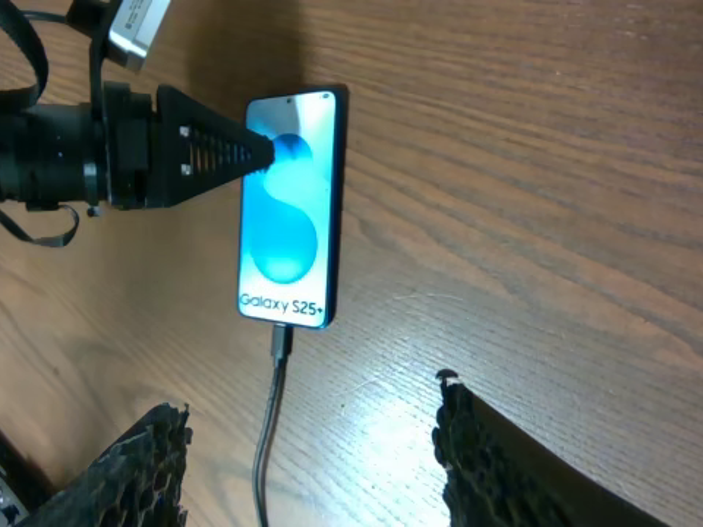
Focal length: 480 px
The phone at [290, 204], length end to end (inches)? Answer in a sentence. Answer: Judging from the image, the phone at [290, 204] is about 6.1 inches long.
